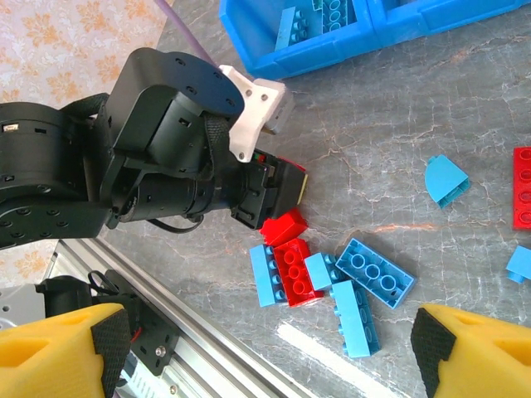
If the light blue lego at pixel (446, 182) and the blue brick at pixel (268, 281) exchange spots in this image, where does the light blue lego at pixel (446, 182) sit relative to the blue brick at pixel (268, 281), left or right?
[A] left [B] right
[A] left
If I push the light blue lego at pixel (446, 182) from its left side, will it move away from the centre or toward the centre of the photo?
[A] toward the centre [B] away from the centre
[B] away from the centre
